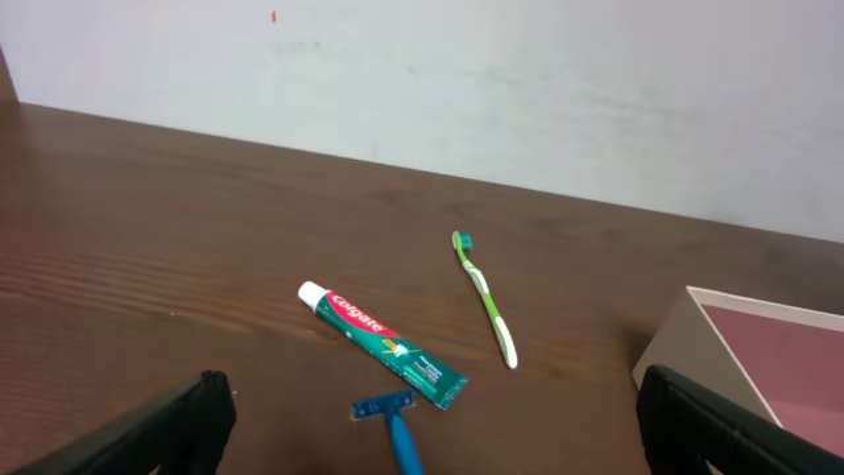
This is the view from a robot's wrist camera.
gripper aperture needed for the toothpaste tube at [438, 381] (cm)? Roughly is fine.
About 2 centimetres
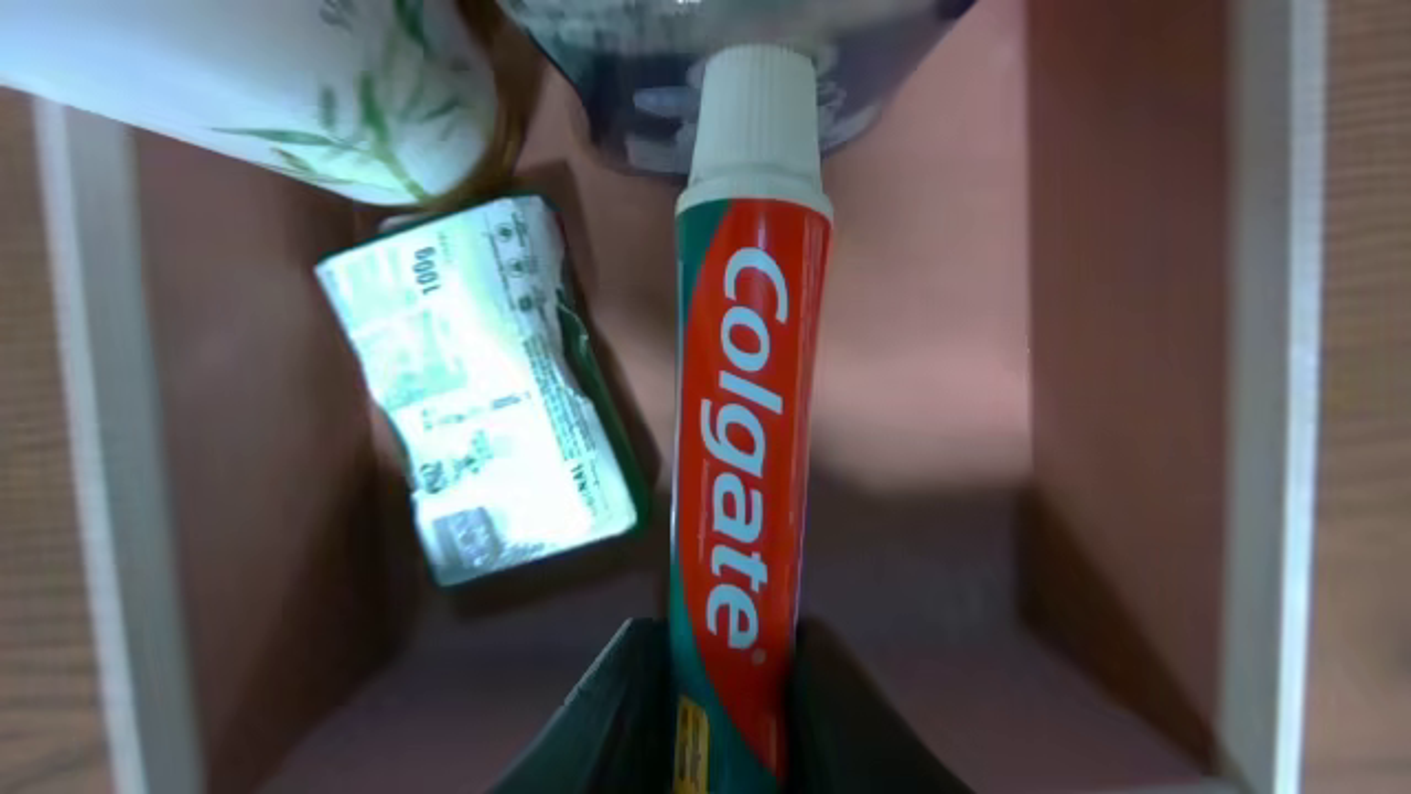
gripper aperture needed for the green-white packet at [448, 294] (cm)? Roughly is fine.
About 5 centimetres
